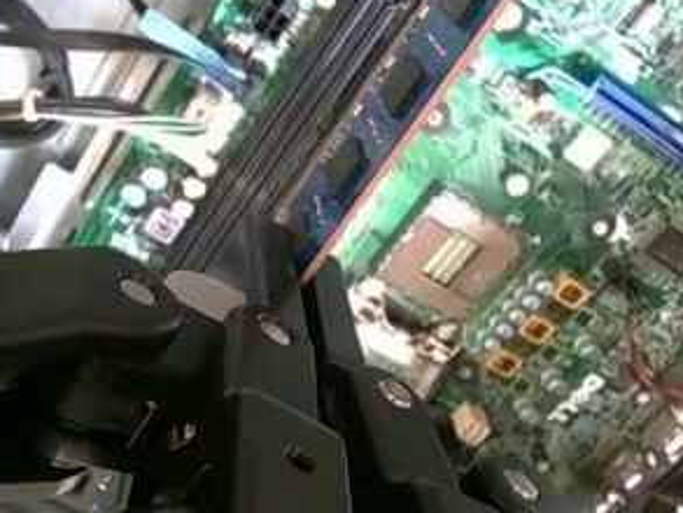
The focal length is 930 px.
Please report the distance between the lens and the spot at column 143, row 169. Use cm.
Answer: Its depth is about 30.7 centimetres.
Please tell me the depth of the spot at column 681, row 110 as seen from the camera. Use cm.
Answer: The depth is 32.4 centimetres.
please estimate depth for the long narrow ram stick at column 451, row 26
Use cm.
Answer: That's 15.4 centimetres.
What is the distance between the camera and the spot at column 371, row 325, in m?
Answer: It's roughly 0.347 metres from the lens.
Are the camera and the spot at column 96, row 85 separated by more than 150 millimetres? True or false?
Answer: True
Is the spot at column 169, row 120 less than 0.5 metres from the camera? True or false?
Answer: True
